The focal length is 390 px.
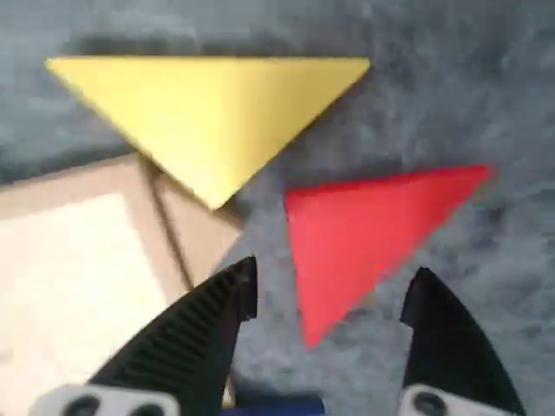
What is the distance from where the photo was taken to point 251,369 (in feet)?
0.597

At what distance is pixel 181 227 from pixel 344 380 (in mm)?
109

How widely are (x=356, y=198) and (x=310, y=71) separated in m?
0.048

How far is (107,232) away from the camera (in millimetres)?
145

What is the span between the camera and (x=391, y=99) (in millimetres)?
126

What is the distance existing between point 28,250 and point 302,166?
10.7 centimetres

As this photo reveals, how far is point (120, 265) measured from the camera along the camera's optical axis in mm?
151

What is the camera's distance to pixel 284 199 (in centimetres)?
14.3

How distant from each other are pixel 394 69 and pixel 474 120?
0.109 ft

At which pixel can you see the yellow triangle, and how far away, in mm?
[218, 113], 121 mm

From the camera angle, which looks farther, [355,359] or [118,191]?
[355,359]

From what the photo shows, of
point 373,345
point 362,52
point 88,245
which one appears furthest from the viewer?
point 373,345

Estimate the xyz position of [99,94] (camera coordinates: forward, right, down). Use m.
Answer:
(0.120, -0.053, -0.033)

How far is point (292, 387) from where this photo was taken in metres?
0.185

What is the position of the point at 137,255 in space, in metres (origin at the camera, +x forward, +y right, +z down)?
(0.148, -0.051, 0.019)

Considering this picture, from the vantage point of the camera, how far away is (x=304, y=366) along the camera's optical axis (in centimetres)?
18.2

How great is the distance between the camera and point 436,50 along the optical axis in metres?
0.119

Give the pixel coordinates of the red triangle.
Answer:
(368, 227)
